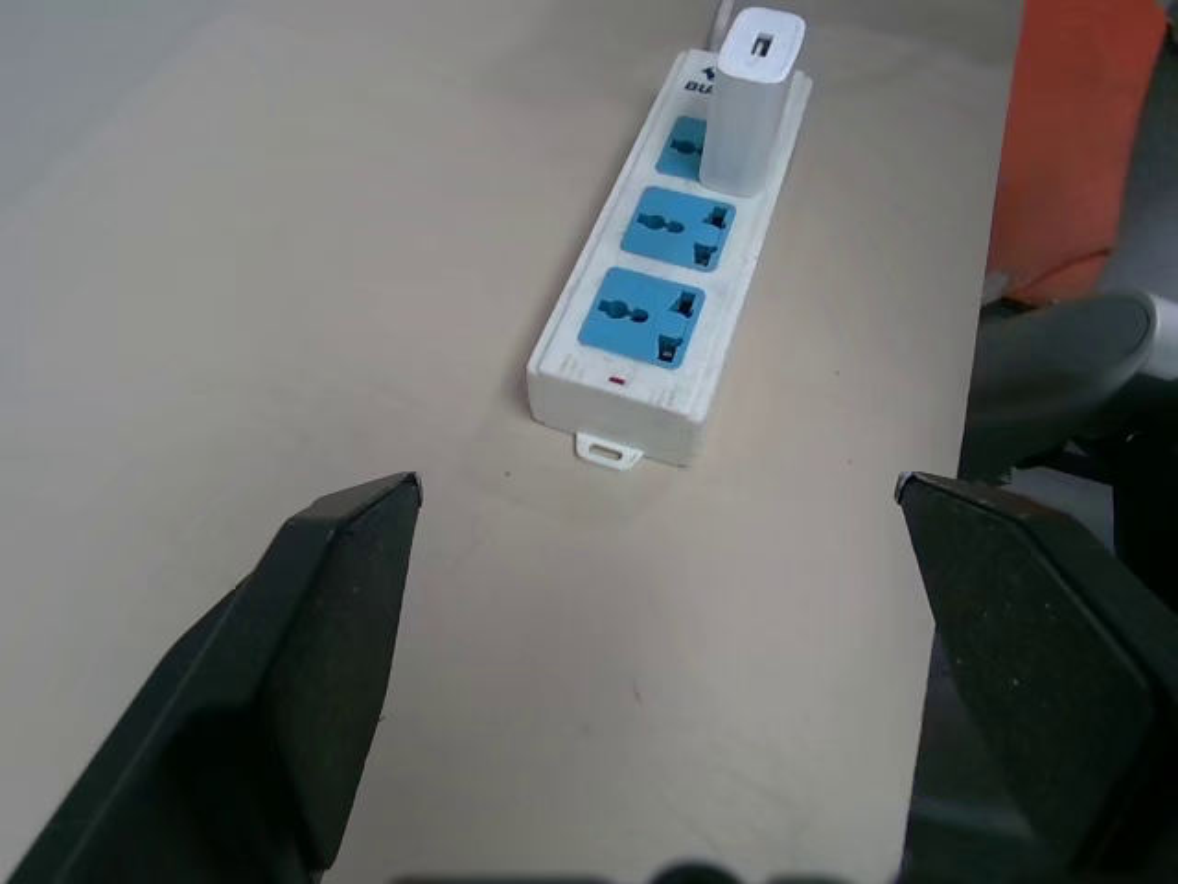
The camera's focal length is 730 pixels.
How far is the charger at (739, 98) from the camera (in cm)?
23.6
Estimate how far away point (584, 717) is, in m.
0.207
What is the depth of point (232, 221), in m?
0.292
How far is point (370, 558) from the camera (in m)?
0.084
